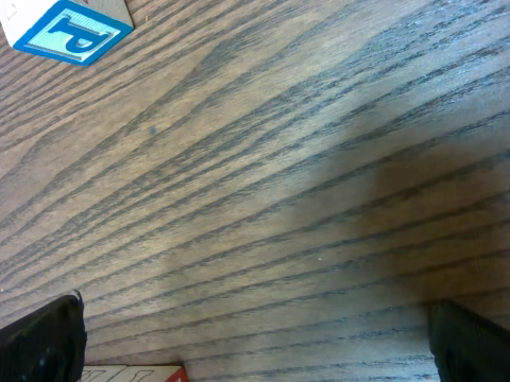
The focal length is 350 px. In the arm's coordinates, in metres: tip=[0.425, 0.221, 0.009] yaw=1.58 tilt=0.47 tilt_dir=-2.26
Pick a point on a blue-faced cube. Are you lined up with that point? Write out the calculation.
Blue-faced cube: at (68, 31)
Where the gripper would land: (290, 285)
Gap right in the image ≈ -0.075 m
Gap up in the image ≈ 0.085 m
Image right, in the arm's axes = (cos(yaw), sin(yaw)) = (cos(1.58), sin(1.58)) = (-0.009, 1.000)
Image up, in the arm's axes = (-sin(yaw), cos(yaw)) = (-1.000, -0.009)
Move = gap right * image right + gap up * image up = -0.075 * (-0.009, 1.000) + 0.085 * (-1.000, -0.009) = (-0.084, -0.076) m
New position = tip + move = (0.425, 0.221) + (-0.084, -0.076) = (0.341, 0.145) m
Length of the move = sqrt((-0.084)^2 + (-0.076)^2) = 0.113 m
Lined up (within 0.02 m)? 0.113 >= 0.02, so no
